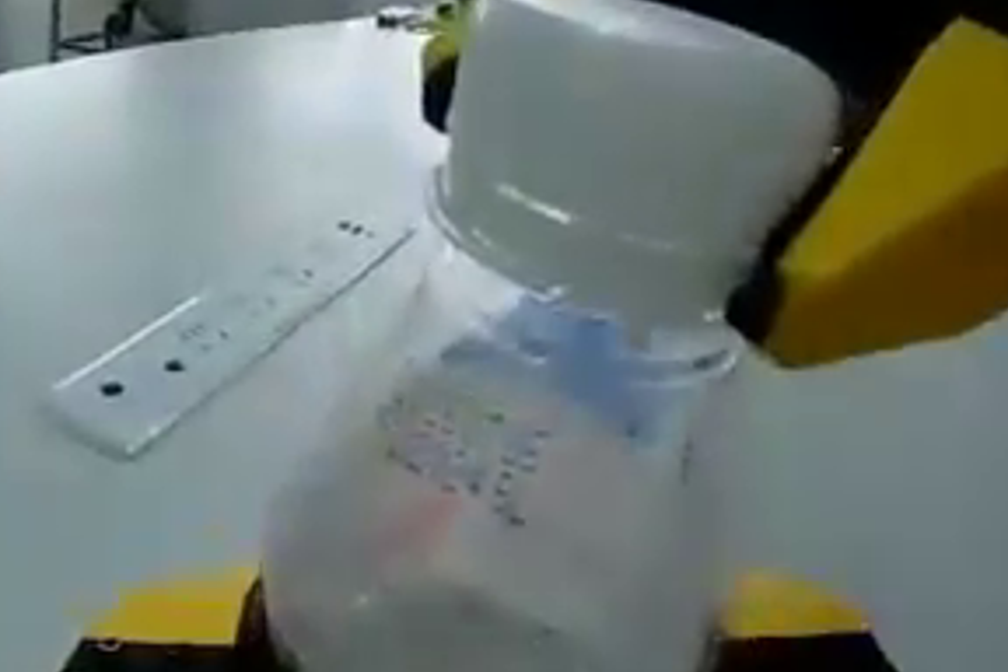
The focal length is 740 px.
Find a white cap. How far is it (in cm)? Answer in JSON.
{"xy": [631, 138], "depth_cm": 6.5}
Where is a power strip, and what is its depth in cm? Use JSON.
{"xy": [180, 362], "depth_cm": 31.6}
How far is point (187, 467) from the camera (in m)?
0.255
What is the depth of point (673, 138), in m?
0.064
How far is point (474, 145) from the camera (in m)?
0.073
